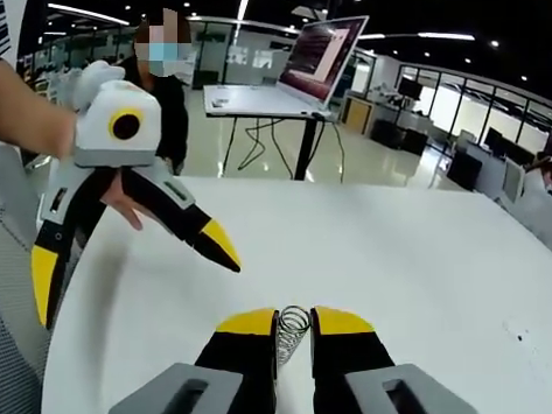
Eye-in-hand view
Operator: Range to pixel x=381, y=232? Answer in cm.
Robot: 40.7 centimeters
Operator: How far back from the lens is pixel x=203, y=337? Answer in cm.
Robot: 20.2 centimeters
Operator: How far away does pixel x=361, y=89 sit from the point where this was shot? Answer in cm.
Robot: 513.1 centimeters
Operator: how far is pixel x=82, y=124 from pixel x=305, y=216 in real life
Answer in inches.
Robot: 13.8 inches
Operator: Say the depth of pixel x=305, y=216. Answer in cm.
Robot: 41.6 centimeters
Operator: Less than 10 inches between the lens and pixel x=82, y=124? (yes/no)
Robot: yes
